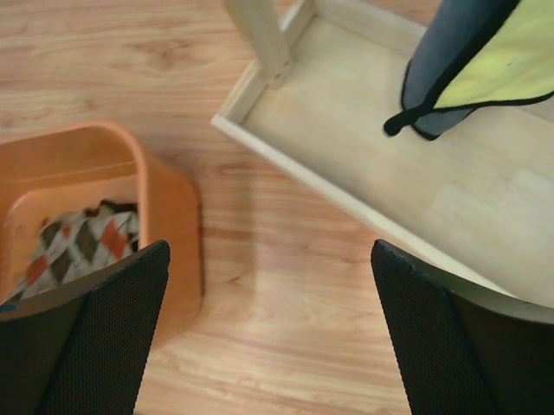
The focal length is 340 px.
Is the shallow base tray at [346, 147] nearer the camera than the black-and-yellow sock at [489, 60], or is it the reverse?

the black-and-yellow sock

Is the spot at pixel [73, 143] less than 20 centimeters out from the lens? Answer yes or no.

no

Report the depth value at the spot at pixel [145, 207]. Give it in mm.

around 324 millimeters

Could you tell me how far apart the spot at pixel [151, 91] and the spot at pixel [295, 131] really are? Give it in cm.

around 26.0 centimeters

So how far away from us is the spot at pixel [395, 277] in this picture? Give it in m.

around 0.124 meters

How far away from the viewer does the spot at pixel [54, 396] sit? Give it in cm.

around 7.3 centimeters

